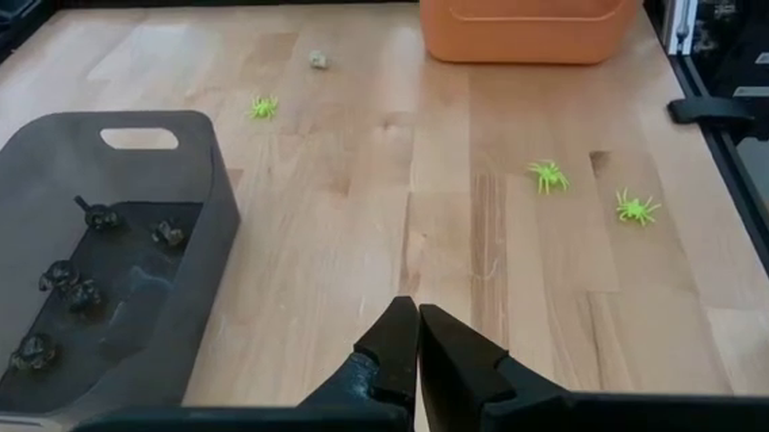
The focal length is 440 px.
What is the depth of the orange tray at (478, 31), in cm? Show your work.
True size ≈ 18.2 cm
Edge pixels: (423, 31), (626, 31)
Size in pixels = 626 − 423 = 203 px
Distance from the camera = focal length × true size / size in pixels = 440 × 18.2 / 203 = 39.4 cm
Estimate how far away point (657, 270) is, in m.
0.28
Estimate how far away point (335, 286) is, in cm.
29.6
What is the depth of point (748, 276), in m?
0.28
